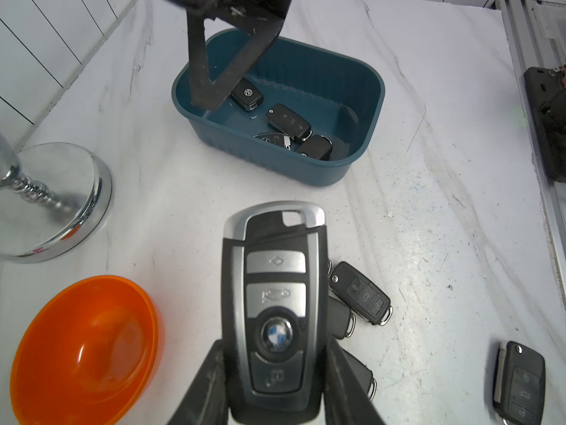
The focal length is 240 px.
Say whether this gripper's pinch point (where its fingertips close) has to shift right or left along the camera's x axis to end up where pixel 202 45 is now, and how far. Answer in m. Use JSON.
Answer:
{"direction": "left", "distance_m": 0.047}

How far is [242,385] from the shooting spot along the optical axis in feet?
0.243

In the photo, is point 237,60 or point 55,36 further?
point 55,36

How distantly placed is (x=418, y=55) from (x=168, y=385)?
555 millimetres

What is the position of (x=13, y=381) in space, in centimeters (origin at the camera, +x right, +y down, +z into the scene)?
(-20.0, 11.7, 16.7)

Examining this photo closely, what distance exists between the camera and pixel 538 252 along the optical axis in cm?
28.7

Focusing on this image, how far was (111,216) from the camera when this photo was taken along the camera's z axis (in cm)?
27.8

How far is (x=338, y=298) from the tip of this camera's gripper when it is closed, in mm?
170

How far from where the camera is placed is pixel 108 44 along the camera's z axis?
393 millimetres

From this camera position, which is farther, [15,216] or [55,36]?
[55,36]

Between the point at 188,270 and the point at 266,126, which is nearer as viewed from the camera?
the point at 188,270

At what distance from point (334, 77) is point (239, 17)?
209mm

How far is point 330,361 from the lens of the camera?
73mm

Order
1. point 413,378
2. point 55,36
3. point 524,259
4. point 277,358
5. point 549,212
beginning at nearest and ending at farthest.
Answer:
point 277,358
point 413,378
point 524,259
point 549,212
point 55,36

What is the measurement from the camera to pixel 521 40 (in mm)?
433

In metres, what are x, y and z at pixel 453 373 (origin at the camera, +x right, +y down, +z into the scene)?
(0.163, 0.145, 0.235)

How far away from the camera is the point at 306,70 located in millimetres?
343

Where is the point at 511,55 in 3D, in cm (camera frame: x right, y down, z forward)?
(38.5, -24.9, 41.8)

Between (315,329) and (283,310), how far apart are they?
12mm

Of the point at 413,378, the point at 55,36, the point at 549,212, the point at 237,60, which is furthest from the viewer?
the point at 55,36

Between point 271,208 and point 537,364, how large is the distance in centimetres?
30.6

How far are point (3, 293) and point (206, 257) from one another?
217 millimetres

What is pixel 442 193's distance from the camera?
1.019 ft

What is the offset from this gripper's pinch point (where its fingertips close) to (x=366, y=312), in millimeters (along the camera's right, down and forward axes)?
(85, 41, 143)

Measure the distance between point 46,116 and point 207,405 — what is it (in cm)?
46.0

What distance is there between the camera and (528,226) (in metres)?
0.298

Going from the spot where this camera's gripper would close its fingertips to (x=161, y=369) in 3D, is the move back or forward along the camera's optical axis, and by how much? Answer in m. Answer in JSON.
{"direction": "forward", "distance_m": 0.128}
